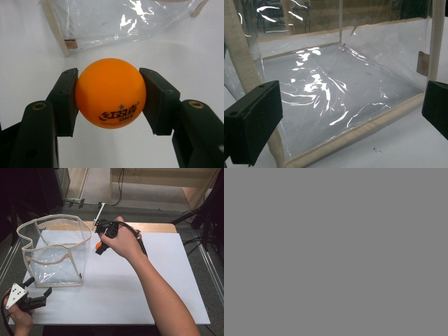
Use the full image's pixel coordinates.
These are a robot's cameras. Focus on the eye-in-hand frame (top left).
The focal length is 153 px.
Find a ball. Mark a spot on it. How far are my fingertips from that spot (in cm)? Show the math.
Where the fingertips would meet: pixel (109, 92), depth: about 11.2 cm
Ball: pixel (110, 92), depth: about 8.2 cm
Forward = object depth - fingertip depth = 8.2 - 11.2 = -3.0 cm
Right of the fingertips: about -0.2 cm
Down from the fingertips: about -0.2 cm
Straight-line distance = sqrt(forward^2 + right^2 + down^2) = sqrt((-3.0)^2 + (-0.2)^2 + (-0.2)^2) = 3.0 cm
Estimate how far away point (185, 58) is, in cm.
26.6
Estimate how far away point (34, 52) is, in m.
0.297
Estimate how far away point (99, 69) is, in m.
0.091
